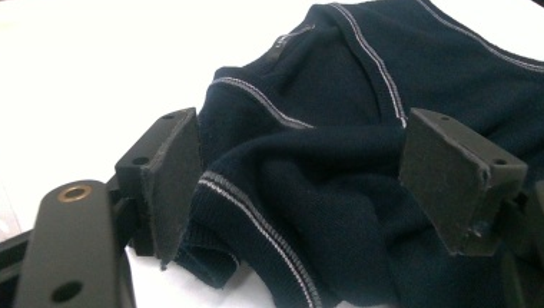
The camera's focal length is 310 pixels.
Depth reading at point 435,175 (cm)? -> about 9.4 centimeters
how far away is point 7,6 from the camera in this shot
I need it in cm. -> about 30.9 centimeters
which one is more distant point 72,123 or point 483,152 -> point 72,123
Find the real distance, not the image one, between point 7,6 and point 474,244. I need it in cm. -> about 42.1 centimeters
